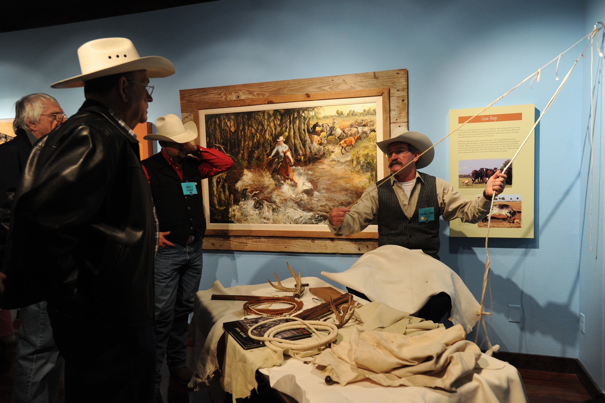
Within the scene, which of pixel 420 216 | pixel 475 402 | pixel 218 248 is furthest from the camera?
pixel 218 248

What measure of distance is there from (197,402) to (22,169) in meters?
1.86

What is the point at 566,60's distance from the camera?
111 inches

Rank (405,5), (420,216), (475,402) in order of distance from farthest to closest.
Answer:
(405,5) > (420,216) > (475,402)

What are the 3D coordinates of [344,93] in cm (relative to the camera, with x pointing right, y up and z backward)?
(38, 97, -330)

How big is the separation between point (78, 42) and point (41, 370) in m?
3.58

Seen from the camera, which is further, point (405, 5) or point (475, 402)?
point (405, 5)

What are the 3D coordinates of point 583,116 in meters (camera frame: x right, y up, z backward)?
(2.13, 0.64, -2.77)

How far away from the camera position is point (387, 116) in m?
3.21

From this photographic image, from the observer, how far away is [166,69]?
173cm

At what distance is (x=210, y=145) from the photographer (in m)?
3.69

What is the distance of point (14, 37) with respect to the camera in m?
4.23

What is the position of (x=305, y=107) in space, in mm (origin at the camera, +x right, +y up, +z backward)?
(28, 882, -3420)

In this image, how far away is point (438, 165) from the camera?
313 cm

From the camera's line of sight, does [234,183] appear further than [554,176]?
Yes

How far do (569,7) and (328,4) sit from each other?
1.92 meters

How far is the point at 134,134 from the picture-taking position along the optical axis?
55.9 inches

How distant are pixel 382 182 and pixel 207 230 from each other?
1916mm

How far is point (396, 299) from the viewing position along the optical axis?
221 centimetres

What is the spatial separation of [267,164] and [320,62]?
1.07 metres

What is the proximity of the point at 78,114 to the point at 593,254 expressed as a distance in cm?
319

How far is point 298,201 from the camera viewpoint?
3502mm

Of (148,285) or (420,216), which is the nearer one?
(148,285)
